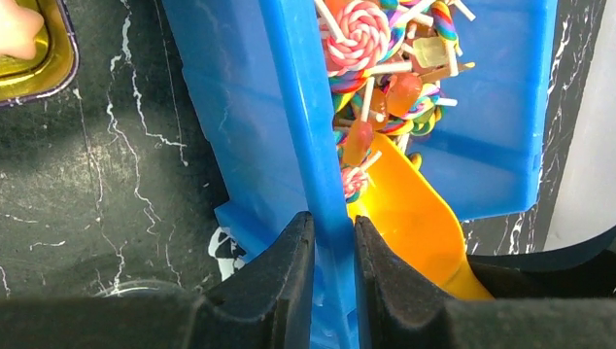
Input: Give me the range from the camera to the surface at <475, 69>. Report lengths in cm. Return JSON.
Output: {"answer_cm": 22.3}
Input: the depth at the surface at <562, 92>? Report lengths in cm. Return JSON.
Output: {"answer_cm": 49.3}
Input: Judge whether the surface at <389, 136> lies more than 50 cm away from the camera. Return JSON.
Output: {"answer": false}
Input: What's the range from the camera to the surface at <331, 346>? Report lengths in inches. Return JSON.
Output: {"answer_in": 6.7}
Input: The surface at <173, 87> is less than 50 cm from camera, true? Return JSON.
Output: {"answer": true}
